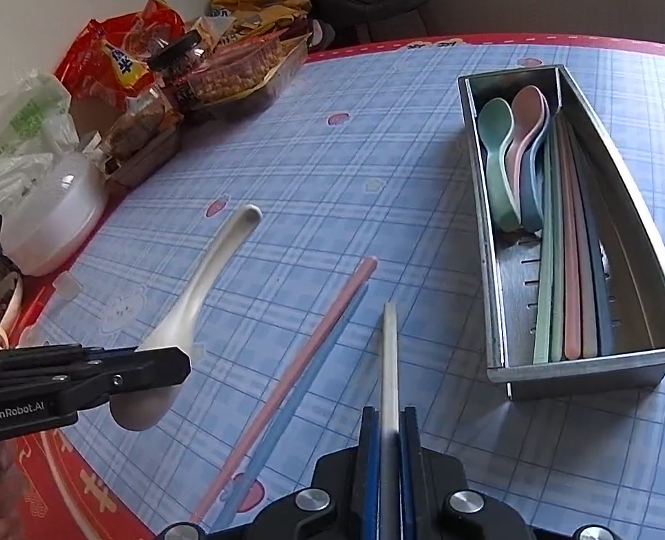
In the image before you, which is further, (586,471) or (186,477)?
(186,477)

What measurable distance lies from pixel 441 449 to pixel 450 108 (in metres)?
0.32

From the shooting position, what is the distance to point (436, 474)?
0.09m

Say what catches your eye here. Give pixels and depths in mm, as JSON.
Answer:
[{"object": "blue chopstick", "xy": [301, 389], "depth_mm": 243}, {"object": "white lidded container", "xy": [58, 216], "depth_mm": 495}, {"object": "metal utensil tray", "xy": [661, 258], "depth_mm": 157}]

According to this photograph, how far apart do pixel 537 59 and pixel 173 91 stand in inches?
19.11

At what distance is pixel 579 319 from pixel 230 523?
0.22m

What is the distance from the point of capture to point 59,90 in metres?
0.62

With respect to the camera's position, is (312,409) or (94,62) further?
(94,62)

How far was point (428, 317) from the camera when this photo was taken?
0.24 meters

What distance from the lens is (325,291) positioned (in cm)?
28.7

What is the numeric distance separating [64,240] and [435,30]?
3.839ft

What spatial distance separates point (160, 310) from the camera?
354 millimetres

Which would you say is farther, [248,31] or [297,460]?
[248,31]

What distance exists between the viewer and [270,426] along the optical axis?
0.23m

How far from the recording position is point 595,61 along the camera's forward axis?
36.1 cm

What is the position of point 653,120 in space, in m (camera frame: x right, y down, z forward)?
(0.269, -0.139, 0.272)

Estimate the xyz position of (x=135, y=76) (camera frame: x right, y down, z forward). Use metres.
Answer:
(-0.383, -0.374, 0.688)

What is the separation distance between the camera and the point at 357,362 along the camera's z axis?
240 mm
